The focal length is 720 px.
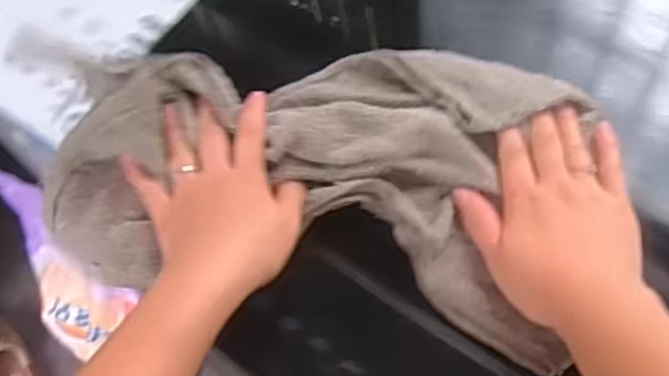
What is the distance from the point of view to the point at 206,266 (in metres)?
0.41

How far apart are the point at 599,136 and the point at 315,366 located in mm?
243

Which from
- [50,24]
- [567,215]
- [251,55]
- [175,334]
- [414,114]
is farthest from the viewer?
[251,55]

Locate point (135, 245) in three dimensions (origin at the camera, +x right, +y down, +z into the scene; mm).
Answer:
(-134, 39, 485)

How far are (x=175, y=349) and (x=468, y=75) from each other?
27.1 cm

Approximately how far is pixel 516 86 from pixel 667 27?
842mm

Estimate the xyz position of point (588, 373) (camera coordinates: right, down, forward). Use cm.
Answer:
(13.1, 9.6, 36.8)

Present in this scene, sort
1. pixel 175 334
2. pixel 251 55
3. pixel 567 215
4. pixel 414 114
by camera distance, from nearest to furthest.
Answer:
pixel 175 334, pixel 567 215, pixel 414 114, pixel 251 55

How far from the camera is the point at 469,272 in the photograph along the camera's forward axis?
1.494 ft

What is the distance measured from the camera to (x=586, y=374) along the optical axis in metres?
0.37

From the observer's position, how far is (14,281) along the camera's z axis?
1.64 m

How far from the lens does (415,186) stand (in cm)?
48.8

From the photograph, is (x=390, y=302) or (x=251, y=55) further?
(x=251, y=55)

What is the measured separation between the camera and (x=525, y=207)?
1.459 ft

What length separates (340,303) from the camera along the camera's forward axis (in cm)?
45.5

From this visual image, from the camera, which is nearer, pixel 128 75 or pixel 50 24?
pixel 128 75

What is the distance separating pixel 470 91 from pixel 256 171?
0.16 metres

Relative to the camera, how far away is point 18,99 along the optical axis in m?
0.68

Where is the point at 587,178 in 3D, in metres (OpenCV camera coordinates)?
(0.162, -0.006, 0.459)

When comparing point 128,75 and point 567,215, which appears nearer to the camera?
point 567,215

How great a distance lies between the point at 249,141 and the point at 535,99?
196mm

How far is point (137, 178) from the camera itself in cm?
50.1

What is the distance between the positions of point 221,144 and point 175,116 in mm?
50
